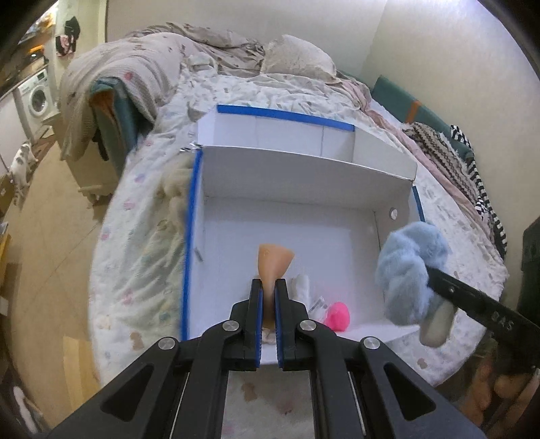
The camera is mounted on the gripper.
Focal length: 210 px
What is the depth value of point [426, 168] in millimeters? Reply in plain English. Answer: Around 689 mm.
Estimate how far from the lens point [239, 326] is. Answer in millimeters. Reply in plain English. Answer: It's 77 mm away.
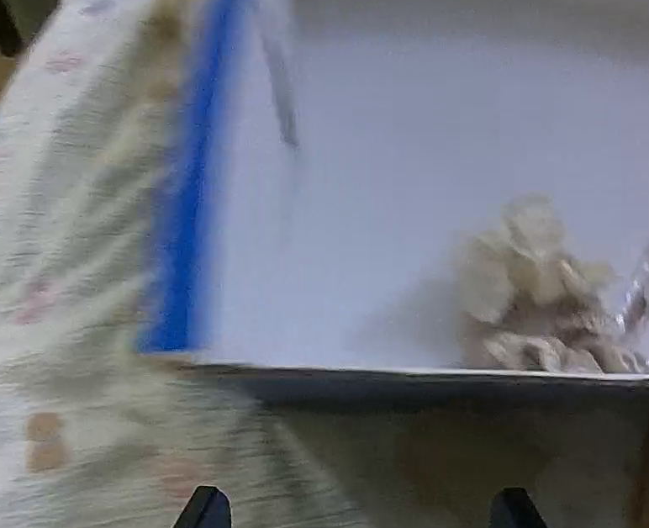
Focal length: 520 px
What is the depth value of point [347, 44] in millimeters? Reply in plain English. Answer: Around 241 mm.
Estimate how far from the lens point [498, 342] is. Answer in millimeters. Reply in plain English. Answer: It's 148 mm away.
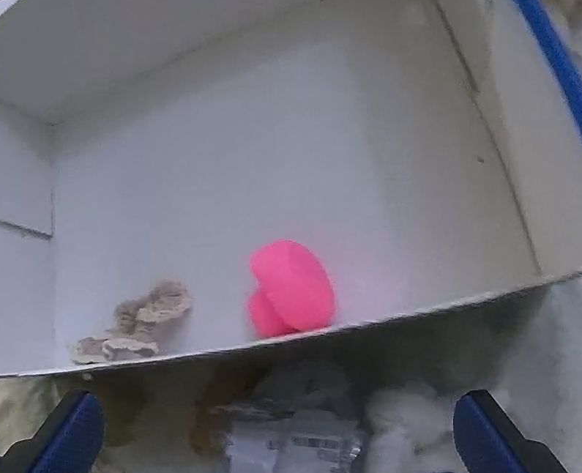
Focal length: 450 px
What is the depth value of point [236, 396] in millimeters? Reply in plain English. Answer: Around 225 mm.
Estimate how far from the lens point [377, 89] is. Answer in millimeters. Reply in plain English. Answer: It's 248 mm away.
